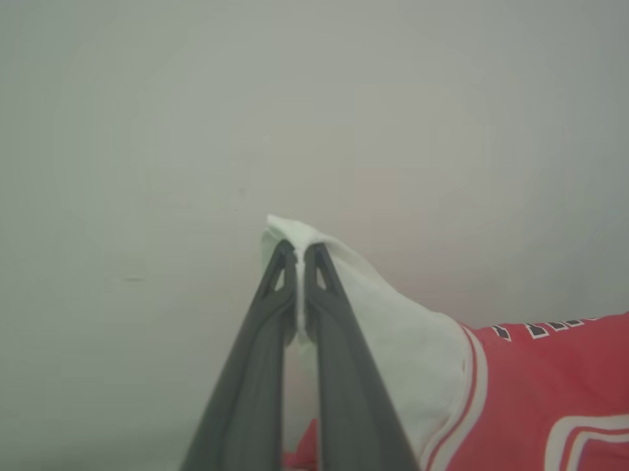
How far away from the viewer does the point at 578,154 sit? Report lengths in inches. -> It's 15.3 in away.
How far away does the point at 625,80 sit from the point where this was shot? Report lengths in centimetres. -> It's 36.1 cm away.
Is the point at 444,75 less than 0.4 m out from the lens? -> Yes
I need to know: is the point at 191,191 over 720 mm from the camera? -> No
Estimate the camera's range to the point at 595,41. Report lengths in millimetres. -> Approximately 332 mm.
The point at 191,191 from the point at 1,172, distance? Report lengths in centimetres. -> I'd say 16.2 cm.
